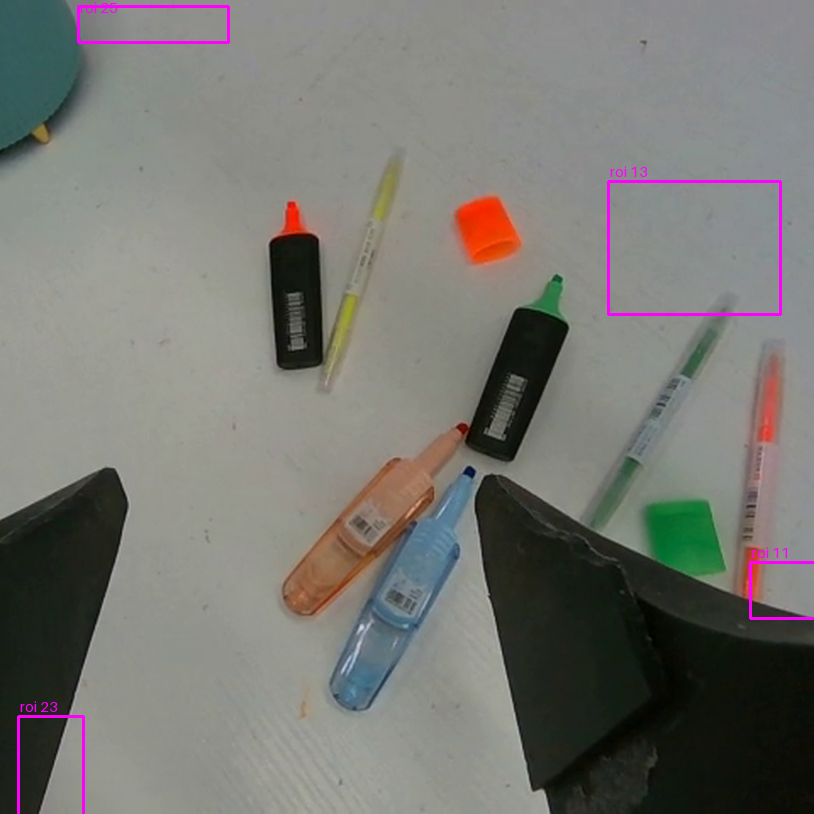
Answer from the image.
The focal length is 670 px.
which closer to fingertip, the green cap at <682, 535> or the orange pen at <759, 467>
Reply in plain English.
Checking the green cap at <682, 535> against the orange pen at <759, 467>, the one nearer my gripper is the green cap.
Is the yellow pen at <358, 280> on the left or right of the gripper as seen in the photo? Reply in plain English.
Relative to the gripper, the yellow pen at <358, 280> is on the right.
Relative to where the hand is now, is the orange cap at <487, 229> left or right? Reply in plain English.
Relative to the gripper, the orange cap at <487, 229> is on the right.
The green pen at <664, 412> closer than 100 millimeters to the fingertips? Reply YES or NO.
NO
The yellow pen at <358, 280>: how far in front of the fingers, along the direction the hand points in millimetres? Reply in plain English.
Along where the gripper points, the separation between its tips and the yellow pen at <358, 280> is 196 millimeters.
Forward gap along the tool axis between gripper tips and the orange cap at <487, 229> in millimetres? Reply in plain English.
The approach-axis offset between the TCP and the orange cap at <487, 229> is 212 millimeters.
